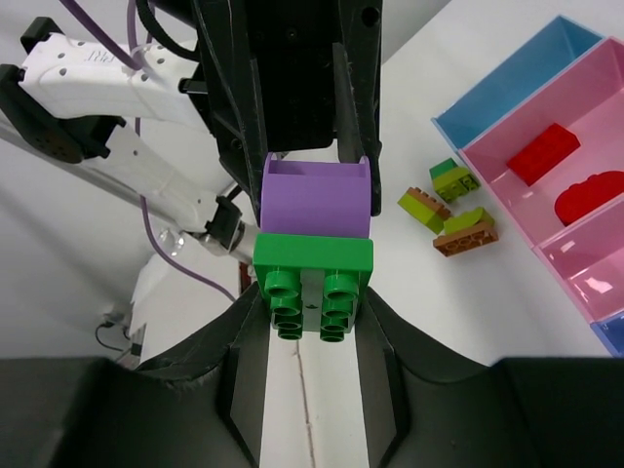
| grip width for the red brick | 37 mm |
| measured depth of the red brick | 405 mm |
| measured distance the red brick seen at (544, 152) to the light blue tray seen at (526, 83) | 109 mm |
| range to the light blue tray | 457 mm |
